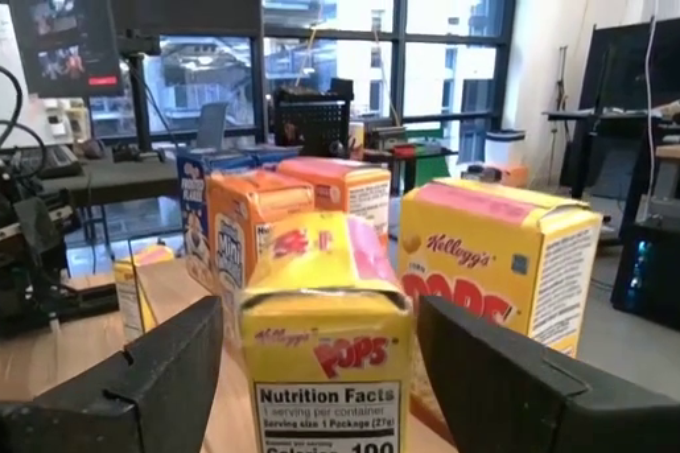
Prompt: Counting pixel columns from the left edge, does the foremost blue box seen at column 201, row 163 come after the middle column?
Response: No.

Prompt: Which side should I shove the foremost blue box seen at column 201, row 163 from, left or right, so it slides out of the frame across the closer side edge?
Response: Right.

